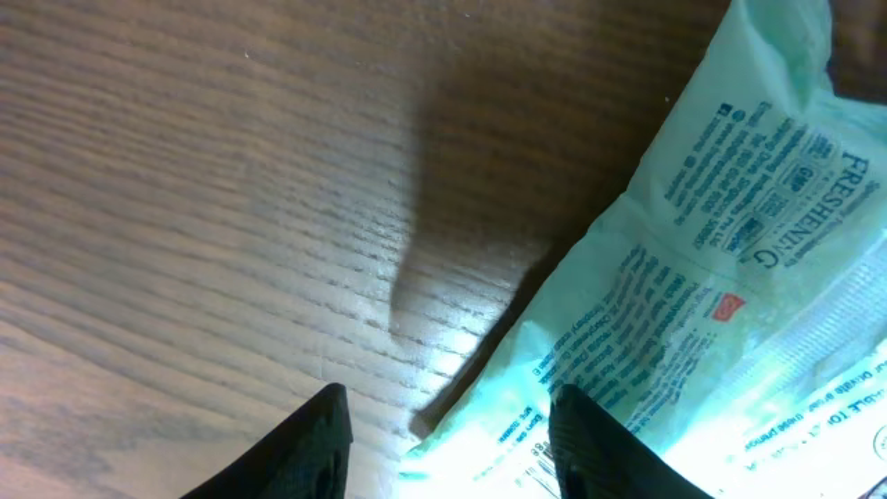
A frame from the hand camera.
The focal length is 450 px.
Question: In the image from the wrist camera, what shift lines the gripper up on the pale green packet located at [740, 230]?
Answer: 2.3 inches to the right, then 1.5 inches up

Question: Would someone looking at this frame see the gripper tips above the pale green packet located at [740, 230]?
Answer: no

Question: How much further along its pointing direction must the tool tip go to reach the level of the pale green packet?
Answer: 0.3 inches

